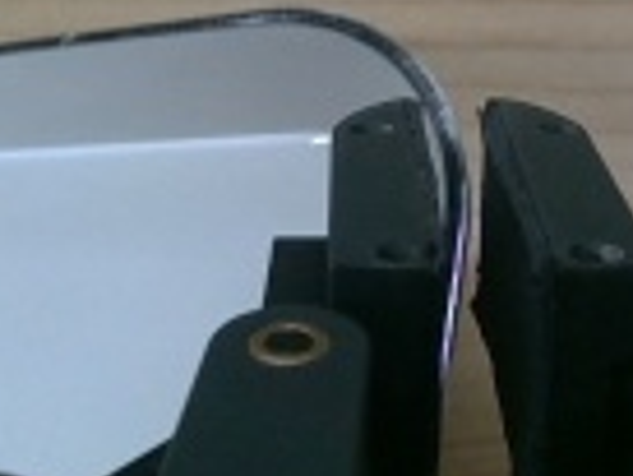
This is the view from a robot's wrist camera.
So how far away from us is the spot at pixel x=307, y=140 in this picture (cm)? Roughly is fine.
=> 16cm
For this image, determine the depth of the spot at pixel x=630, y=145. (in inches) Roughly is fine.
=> 6in
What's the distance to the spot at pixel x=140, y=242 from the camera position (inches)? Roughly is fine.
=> 7in
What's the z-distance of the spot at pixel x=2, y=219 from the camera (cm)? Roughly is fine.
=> 18cm
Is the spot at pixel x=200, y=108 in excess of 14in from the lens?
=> nope
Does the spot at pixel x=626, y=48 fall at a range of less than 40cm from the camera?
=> yep
